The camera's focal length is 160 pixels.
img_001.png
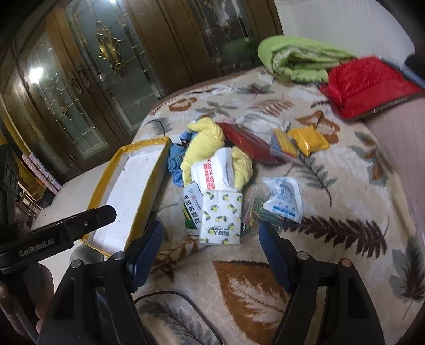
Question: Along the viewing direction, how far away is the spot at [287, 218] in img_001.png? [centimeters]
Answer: Close to 21.6 cm.

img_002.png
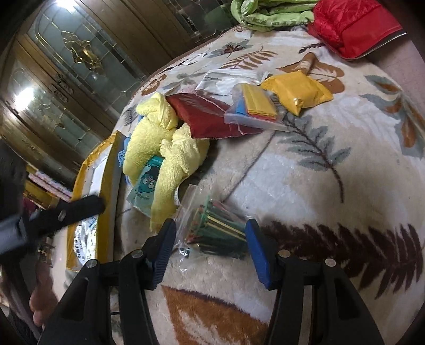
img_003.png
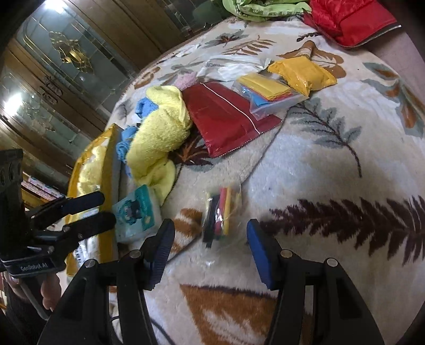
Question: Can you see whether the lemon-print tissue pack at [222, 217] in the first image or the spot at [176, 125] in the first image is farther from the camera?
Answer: I think the spot at [176, 125] in the first image.

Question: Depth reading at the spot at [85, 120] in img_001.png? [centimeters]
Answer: 115.9 cm or so.

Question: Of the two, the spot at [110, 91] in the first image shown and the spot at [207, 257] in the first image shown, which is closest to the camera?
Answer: The spot at [207, 257] in the first image shown sits closer.

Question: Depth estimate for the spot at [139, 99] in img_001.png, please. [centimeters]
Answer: Roughly 111.9 cm.

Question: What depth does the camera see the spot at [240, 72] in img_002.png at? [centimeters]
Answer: I'd estimate 21.8 cm.

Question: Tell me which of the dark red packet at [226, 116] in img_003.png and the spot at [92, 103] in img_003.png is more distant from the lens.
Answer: The spot at [92, 103] in img_003.png is the more distant one.

